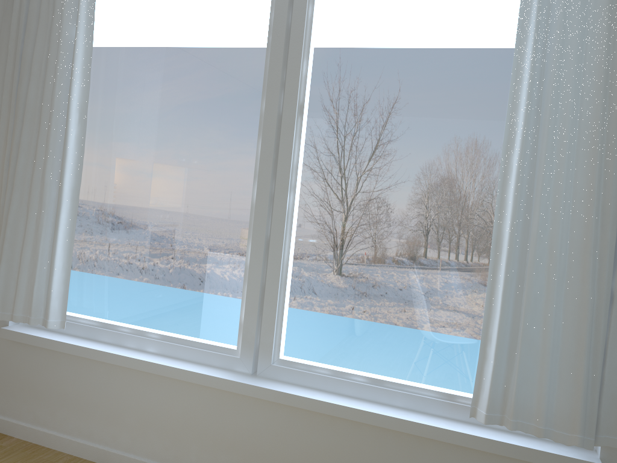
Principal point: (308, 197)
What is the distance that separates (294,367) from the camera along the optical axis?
7.64 ft

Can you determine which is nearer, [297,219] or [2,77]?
[297,219]

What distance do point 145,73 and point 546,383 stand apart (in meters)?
2.20

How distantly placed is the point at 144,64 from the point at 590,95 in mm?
1984

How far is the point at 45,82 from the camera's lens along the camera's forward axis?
8.54ft

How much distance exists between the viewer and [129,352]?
2.52m

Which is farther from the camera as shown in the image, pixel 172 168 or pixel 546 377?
pixel 172 168

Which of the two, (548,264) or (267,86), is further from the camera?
(267,86)

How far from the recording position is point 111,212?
8.79 ft

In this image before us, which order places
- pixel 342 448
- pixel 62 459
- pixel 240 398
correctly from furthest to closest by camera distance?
pixel 62 459, pixel 240 398, pixel 342 448

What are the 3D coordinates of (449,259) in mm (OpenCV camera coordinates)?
(569, 248, 2148)

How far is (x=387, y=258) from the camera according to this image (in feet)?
7.31

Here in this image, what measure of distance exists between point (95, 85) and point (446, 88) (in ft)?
5.76

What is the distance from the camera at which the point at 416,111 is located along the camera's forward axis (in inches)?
87.0

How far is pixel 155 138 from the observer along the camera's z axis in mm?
2611

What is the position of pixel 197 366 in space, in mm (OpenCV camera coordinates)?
(-503, 764, 2412)

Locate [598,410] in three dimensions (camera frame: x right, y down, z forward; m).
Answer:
(0.98, 0.72, 1.80)

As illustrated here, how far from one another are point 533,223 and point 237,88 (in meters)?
1.40

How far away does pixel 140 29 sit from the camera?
8.73 ft

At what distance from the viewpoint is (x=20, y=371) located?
2716mm

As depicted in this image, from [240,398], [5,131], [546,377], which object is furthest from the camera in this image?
[5,131]

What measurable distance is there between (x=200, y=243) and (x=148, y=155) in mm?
517

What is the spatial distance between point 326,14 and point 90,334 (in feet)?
6.29
